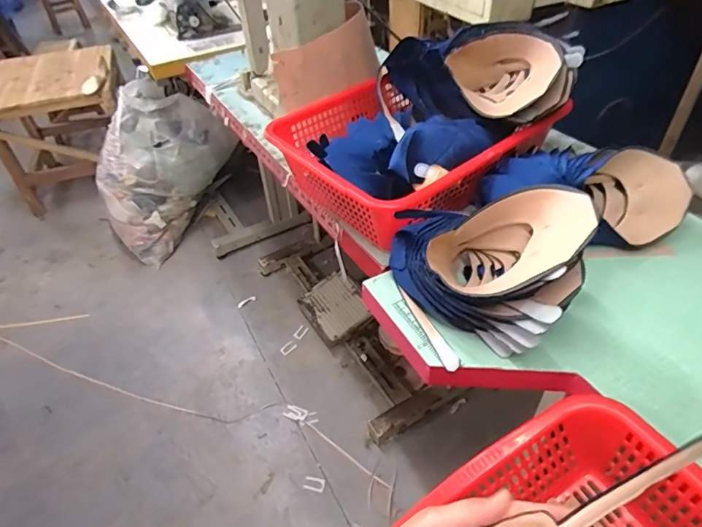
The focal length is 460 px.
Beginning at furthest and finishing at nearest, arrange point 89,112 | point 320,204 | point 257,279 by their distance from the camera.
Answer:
point 89,112
point 257,279
point 320,204

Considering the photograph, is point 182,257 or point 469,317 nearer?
point 469,317

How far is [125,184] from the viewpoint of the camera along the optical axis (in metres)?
1.612

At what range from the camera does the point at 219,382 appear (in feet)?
4.479

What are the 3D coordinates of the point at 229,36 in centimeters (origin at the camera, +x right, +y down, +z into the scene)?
(-36.3, -67.8, 138.8)

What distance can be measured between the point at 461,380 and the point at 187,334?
3.769ft

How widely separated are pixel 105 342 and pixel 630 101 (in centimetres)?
182.1

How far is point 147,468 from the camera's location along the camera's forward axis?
1193 mm

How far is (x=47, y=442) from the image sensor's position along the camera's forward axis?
1.262 meters

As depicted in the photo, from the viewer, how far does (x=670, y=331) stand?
552 millimetres

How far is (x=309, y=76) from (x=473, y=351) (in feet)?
1.840

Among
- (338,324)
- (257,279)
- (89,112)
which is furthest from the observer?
(89,112)

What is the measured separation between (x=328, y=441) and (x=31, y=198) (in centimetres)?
171.1

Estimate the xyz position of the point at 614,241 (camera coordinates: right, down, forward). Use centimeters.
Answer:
(37.5, -3.2, 66.1)

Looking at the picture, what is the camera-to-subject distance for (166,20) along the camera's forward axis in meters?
1.458

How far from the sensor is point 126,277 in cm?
169.2

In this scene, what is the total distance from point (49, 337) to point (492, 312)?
1.555 metres

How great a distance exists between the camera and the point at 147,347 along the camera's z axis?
4.830 feet

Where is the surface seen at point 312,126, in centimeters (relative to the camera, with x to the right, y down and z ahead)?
(-6.6, -23.6, 80.1)

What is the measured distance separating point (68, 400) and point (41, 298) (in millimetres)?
489

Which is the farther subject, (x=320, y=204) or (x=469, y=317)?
(x=320, y=204)

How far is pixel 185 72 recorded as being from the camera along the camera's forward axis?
49.20 inches

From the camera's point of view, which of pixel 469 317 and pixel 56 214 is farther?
pixel 56 214
